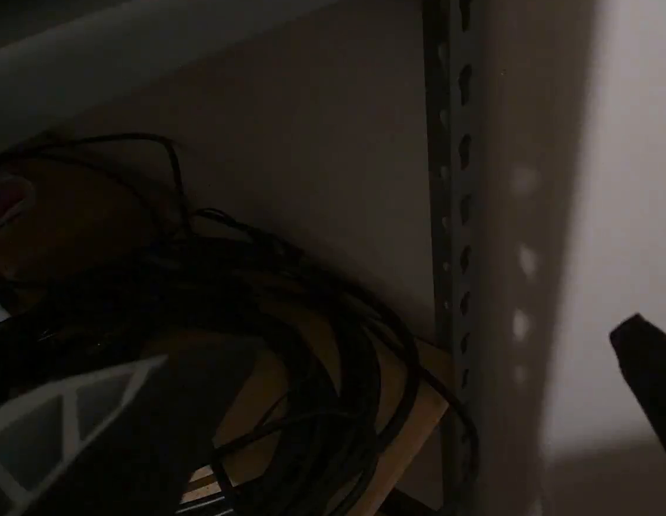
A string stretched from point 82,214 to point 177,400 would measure 566 millimeters.
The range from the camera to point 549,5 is 251 millimeters.
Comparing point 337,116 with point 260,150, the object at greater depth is point 260,150.
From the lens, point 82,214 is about 605 millimeters away.
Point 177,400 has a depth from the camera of 94 millimeters.
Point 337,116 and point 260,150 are 105 millimeters apart.
